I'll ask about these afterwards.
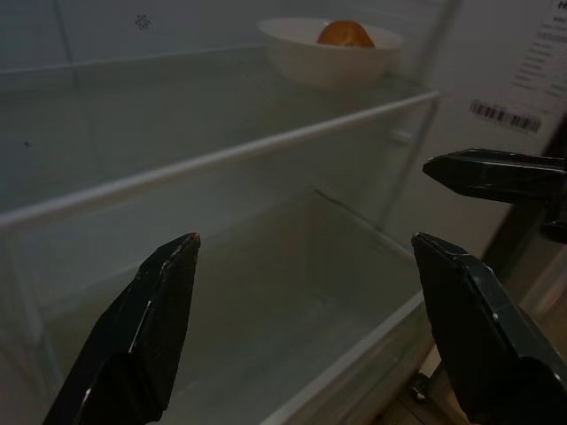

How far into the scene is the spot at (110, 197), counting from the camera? About 18.9 cm.
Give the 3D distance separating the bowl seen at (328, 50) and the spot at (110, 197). About 25.0 cm.
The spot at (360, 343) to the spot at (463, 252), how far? About 30.9 cm.
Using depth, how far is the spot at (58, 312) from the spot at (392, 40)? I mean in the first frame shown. About 47.8 cm.
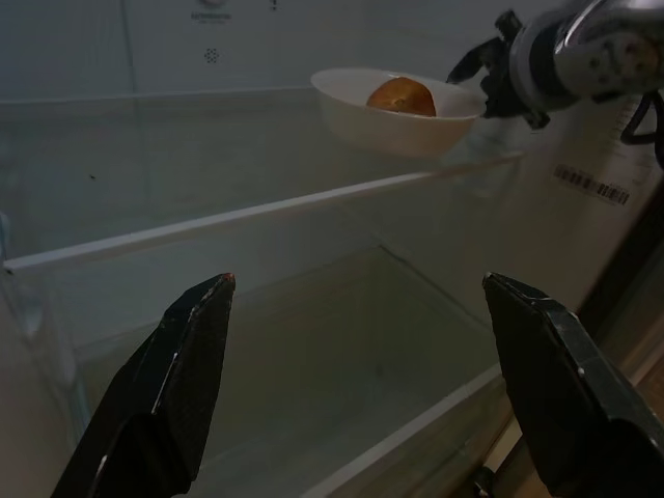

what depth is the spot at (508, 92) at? About 30.2 cm.
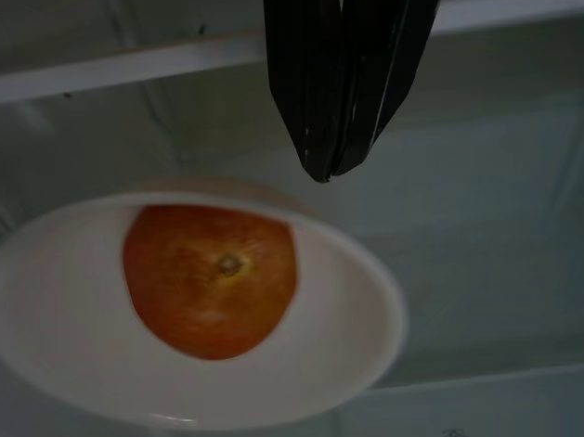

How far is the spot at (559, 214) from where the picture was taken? About 42.1 cm.
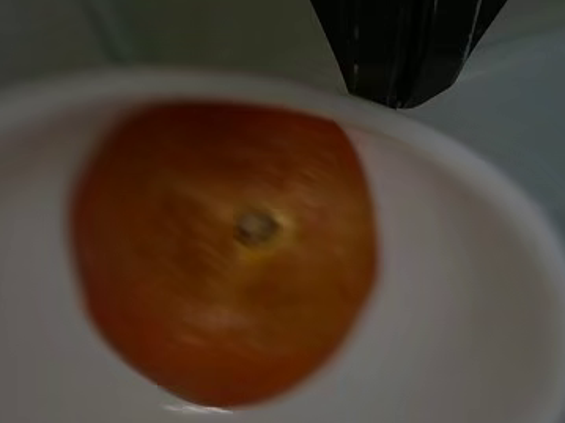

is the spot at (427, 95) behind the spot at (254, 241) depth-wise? No.
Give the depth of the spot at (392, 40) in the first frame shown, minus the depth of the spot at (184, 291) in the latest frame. 27.8 cm.
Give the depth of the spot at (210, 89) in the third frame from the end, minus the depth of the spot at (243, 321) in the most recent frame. 33.6 cm.
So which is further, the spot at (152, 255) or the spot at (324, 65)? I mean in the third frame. The spot at (152, 255).
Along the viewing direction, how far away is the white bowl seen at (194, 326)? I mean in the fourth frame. About 12.6 cm.
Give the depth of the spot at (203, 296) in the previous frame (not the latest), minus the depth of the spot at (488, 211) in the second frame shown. -34.7 cm.
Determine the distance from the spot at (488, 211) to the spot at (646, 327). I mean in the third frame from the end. About 19.3 cm.
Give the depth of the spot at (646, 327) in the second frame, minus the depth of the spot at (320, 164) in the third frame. 31.3 cm.
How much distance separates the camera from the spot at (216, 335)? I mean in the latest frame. About 12.7 cm.
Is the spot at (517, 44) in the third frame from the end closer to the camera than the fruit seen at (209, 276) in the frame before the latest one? No.
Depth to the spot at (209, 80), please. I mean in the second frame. About 45.6 cm.
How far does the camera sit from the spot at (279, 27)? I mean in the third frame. About 6.5 cm.
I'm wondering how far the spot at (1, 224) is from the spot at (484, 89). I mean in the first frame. About 42.4 cm.
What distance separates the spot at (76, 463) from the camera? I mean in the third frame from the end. About 5.9 cm.
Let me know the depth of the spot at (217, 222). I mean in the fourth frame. About 12.1 cm.
